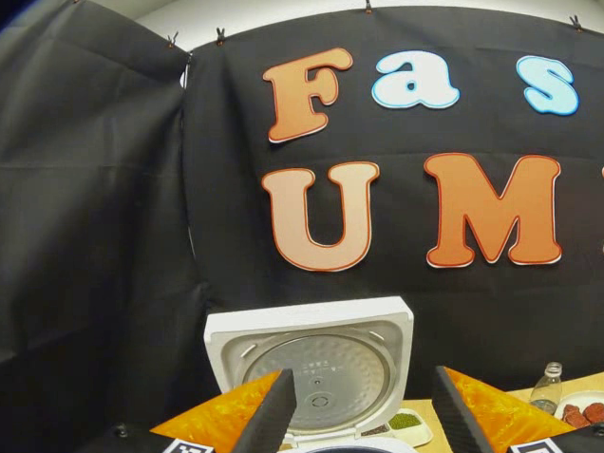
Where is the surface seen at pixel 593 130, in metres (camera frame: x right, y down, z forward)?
(0.723, -0.320, 0.476)

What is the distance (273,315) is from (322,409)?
17.9 cm

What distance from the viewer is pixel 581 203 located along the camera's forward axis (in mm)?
502

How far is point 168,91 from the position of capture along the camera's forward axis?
0.919m

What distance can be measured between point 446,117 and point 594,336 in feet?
2.557

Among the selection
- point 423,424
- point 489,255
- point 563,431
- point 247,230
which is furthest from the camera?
point 247,230

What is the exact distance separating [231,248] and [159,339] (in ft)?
1.293

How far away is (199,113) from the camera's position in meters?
0.975

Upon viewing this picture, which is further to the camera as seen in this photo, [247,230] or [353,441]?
[247,230]

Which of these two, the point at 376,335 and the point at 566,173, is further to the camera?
the point at 566,173

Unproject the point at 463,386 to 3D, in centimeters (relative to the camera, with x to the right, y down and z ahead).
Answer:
(6.8, 8.0, 10.2)

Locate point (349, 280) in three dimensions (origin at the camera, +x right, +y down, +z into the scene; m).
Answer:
(0.120, 0.160, 0.770)

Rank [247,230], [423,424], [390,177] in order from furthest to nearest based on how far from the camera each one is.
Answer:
[247,230], [390,177], [423,424]

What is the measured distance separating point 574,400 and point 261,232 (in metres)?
1.004

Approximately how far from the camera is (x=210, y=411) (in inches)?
3.80

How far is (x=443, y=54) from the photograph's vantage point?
63.8 centimetres

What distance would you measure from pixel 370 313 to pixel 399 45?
828mm

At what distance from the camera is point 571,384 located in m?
0.449

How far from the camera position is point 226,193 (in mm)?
952

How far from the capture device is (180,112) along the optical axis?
0.982m

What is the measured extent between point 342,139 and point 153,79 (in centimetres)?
71.6

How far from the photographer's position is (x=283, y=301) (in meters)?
0.897
